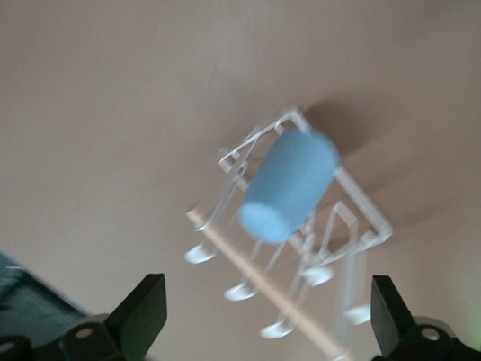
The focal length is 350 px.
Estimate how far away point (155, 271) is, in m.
0.675
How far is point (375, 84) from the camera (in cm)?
39.1
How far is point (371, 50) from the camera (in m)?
0.373
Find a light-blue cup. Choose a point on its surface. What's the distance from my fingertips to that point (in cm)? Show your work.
Where the fingertips would meet: at (268, 296), depth ≈ 16.4 cm
Light-blue cup: at (288, 185), depth ≈ 32.3 cm
Ahead = object depth − fingertip depth = 32.3 − 16.4 = 15.9 cm
Right of the fingertips ≈ 0.8 cm
Down from the fingertips ≈ -4.2 cm
Straight-line distance = √(ahead² + right² + down²) = √(15.9² + 0.8² + (-4.2)²) = 16.5 cm
